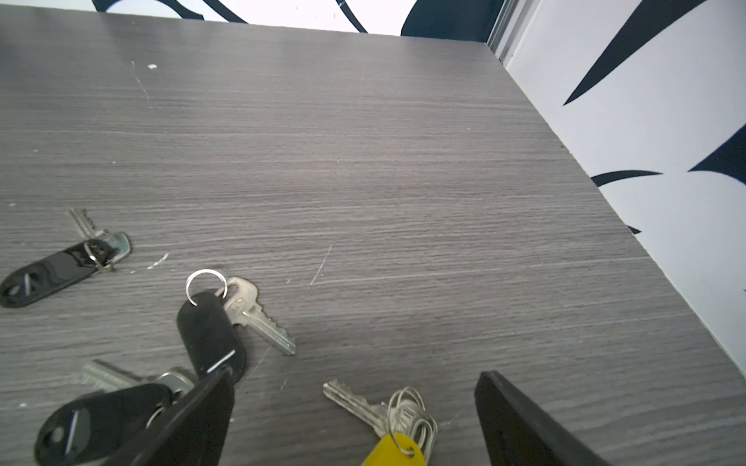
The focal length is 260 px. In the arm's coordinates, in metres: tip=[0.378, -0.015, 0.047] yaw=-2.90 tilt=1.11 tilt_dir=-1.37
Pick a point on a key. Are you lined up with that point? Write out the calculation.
Key: pixel (244, 311)
Where the gripper would land if lowered straight down: (357, 397)
Offset right in the image ≈ -0.062 m
Offset up in the image ≈ 0.037 m
Image right, in the arm's axes = (cos(yaw), sin(yaw)) = (cos(-2.90), sin(-2.90)) = (-0.971, -0.239)
Image up, in the arm's axes = (-sin(yaw), cos(yaw)) = (0.239, -0.971)
Move = offset right · image right + offset up · image up = -0.062 · (-0.971, -0.239) + 0.037 · (0.239, -0.971) = (0.069, -0.021) m
New position = tip + move = (0.378, -0.015) + (0.069, -0.021) = (0.447, -0.036) m
Length of the move = √(0.069² + (-0.021)²) = 0.072 m
Lined up (within 0.02 m)? 0.072 ≥ 0.02, so no
